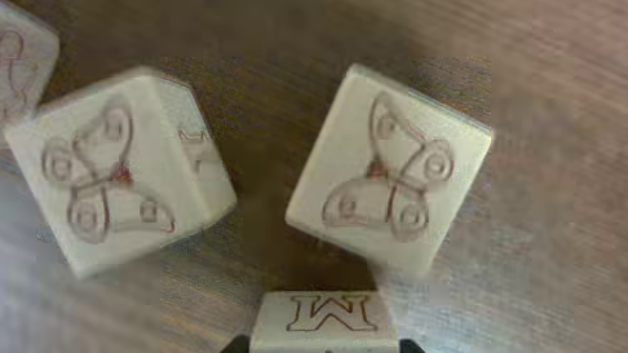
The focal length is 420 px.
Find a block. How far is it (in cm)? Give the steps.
Location: (116, 155)
Opposite edges: (87, 89), (157, 247)
Size in the image = sqrt((157 - 87)**2 + (247 - 89)**2) = 173 px
Real size ~ 3.2 cm
Distance from the camera = focal length * real size / size in the image = 420 * 3.2 / 173 = 7.8 cm
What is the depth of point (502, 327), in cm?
11.8
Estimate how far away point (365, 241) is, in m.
0.08
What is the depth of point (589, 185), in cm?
11.3
